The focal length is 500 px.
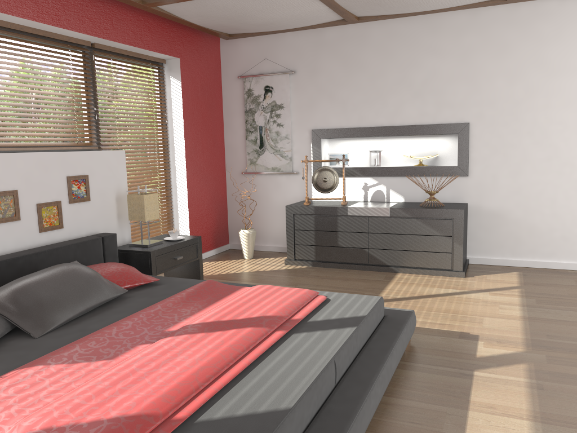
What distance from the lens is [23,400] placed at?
174 centimetres

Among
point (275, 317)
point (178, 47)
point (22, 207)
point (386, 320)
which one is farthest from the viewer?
point (178, 47)

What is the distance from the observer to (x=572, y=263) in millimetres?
4579

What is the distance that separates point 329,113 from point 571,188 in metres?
2.40

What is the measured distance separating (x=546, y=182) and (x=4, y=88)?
4.51 meters

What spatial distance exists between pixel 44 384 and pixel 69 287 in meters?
0.93

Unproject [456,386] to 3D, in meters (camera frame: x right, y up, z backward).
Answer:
(0.82, -0.83, -2.45)

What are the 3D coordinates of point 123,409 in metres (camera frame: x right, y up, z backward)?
(-0.53, -0.62, -1.61)

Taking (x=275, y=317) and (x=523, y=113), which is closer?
(x=275, y=317)

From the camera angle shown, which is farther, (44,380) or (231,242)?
(231,242)

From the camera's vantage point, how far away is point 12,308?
2.48 m

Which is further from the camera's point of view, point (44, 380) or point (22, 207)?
point (22, 207)

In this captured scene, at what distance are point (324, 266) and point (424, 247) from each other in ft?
3.25

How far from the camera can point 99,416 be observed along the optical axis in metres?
1.57

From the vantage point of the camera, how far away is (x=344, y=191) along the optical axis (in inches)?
198

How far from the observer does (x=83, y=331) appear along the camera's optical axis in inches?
97.6

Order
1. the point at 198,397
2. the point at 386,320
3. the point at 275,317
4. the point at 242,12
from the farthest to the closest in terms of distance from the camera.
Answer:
the point at 242,12 → the point at 386,320 → the point at 275,317 → the point at 198,397

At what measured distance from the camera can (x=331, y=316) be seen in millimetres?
2587

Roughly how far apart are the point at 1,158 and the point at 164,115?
2.13 m

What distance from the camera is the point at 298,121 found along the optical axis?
545 cm

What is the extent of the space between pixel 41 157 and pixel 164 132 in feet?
5.88

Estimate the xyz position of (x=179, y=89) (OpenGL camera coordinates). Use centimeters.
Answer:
(-110, 128, -506)

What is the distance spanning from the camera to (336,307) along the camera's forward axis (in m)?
2.73
